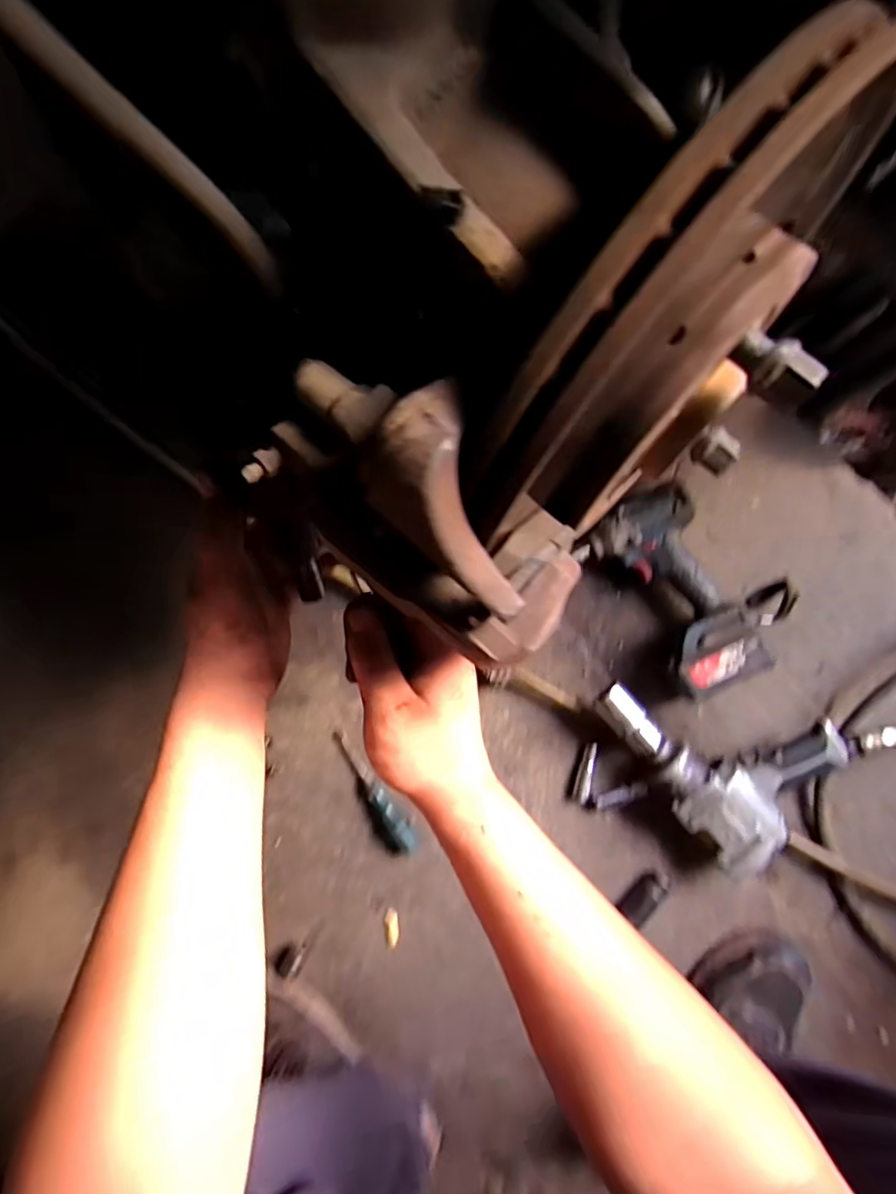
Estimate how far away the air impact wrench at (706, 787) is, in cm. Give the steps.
Opposite edges: (597, 705), (819, 771)
Real span across the line of sight ≈ 25.9 cm
Apparent span = √((819 - 597)² + (771 - 705)²) = 232 px
Focal length ≈ 570 px
Depth = focal length × real span / apparent span = 570 × 25.9 / 232 = 63.6 cm
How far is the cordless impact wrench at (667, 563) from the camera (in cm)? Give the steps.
Opposite edges: (627, 498), (761, 672)
Real span across the line of sight ≈ 25.0 cm
Apparent span = √((761 - 627)² + (672 - 498)²) = 220 px
Depth = focal length × real span / apparent span = 570 × 25.0 / 220 = 64.8 cm
